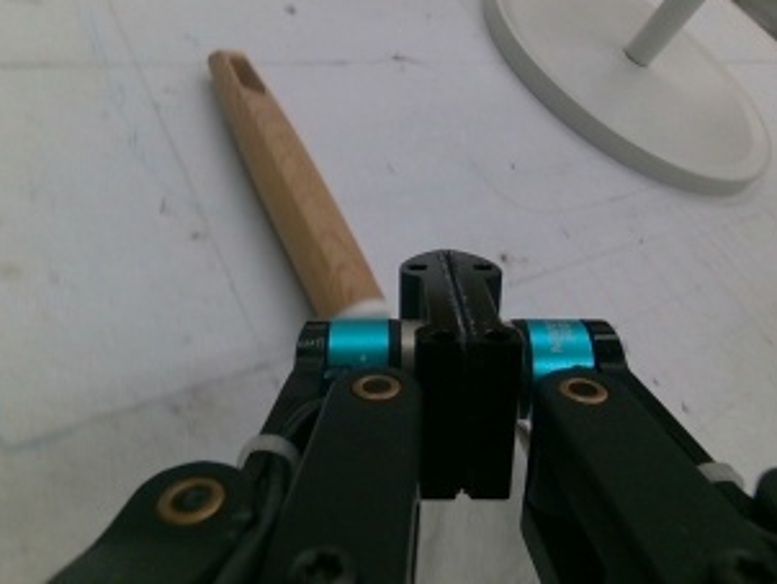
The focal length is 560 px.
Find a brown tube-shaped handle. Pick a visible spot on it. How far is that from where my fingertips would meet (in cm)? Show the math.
Where the fingertips would meet: at (438, 312), depth ~ 11.4 cm
Brown tube-shaped handle: at (297, 201), depth ~ 17.3 cm
Ahead = object depth - fingertip depth = 17.3 - 11.4 = 5.9 cm
Right of the fingertips ~ -3.9 cm
Down from the fingertips ~ -3.0 cm
Distance = sqrt(ahead**2 + right**2 + down**2) = sqrt(5.9**2 + (-3.9)**2 + (-3.0)**2) = 7.7 cm
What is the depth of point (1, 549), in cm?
11.5
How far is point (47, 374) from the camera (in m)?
0.137
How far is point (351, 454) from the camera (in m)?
0.057
